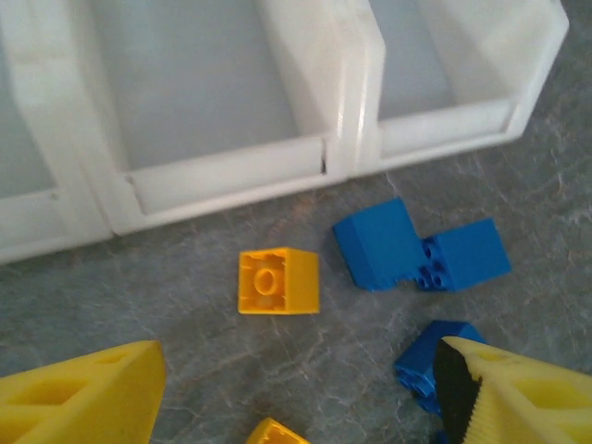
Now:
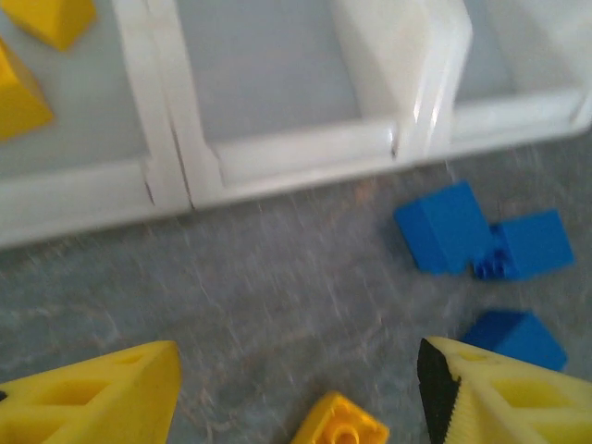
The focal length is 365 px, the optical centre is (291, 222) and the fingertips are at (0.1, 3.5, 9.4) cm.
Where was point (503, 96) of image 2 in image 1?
[432, 109]
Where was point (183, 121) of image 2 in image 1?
[90, 151]
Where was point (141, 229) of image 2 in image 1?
[69, 258]
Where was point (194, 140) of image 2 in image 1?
[105, 168]
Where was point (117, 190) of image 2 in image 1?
[26, 222]
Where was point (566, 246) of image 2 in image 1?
[502, 254]
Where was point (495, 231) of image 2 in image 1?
[430, 244]
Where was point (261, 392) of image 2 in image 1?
[198, 421]
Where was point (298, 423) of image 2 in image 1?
out of view
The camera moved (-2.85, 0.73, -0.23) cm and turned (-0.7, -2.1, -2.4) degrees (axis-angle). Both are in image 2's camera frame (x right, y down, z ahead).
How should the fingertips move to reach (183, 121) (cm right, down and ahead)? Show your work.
Same point in image 1: (90, 151)
Lens distortion: small
With the camera's turn undone = (90, 151) rotated by (0.7, 2.1, 2.4) degrees = (110, 140)
Disparity in x = 110 - 183 = -73 px
Pixels from centre = 110 - 291 = -181 px
Depth = (focal length * move right - pixels from centre * move ahead) / disparity = (365 * (-2.85) - (-181) * (-0.23)) / (-73) = (-1040.25 - 41.63) / (-73) = -1081.88 / (-73) = 14.8 cm
Right of the camera = (x - centre x) * depth / focal length = (183 - 291) * 14.8 / 365 = -4.4 cm
Down from the camera = (y - centre y) * depth / focal length = (121 - 222) * 14.8 / 365 = -4.1 cm
From the fingertips = (right, down, depth) - fingertips = (-4.4, -4.1, 14.8) - (0.1, 3.5, 9.4) = (-4.5, -7.6, 5.4) cm
Between the fingers? no
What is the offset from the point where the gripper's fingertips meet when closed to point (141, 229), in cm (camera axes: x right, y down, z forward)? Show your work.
Same point in image 1: (69, 258)
Lens distortion: small
With the camera's turn undone = (69, 258) rotated by (0.7, 2.1, 2.4) degrees = (86, 244)
Disparity in x = 86 - 141 = -55 px
Pixels from centre = 86 - 291 = -205 px
Depth = (focal length * move right - pixels from centre * move ahead) / disparity = (365 * (-2.85) - (-205) * (-0.23)) / (-55) = (-1040.25 - 47.15) / (-55) = -1087.4 / (-55) = 19.8 cm
Right of the camera = (x - centre x) * depth / focal length = (141 - 291) * 19.8 / 365 = -8.1 cm
Down from the camera = (y - centre y) * depth / focal length = (229 - 222) * 19.8 / 365 = 0.4 cm
From the fingertips = (right, down, depth) - fingertips = (-8.1, 0.4, 19.8) - (0.1, 3.5, 9.4) = (-8.2, -3.1, 10.4) cm
Between the fingers? no
